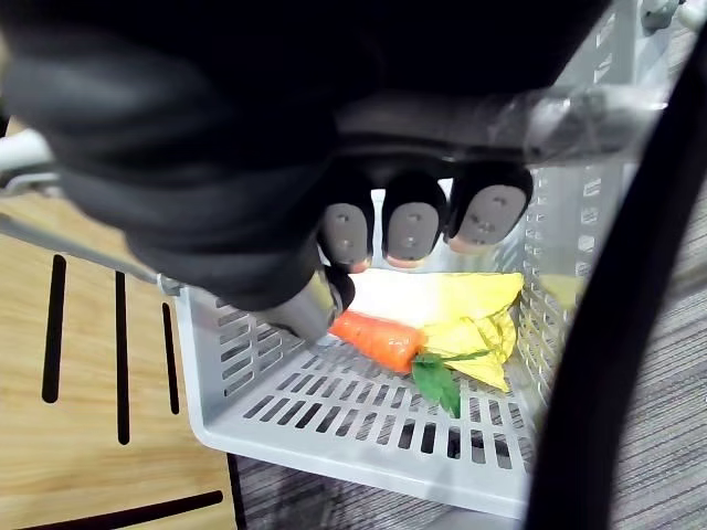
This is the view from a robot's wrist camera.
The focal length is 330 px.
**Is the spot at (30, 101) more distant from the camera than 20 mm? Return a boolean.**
true

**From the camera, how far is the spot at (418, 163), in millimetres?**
84

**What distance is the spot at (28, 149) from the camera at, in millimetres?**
76

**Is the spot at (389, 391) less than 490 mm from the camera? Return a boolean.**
true

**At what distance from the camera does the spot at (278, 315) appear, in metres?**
0.099

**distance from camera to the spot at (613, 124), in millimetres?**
65

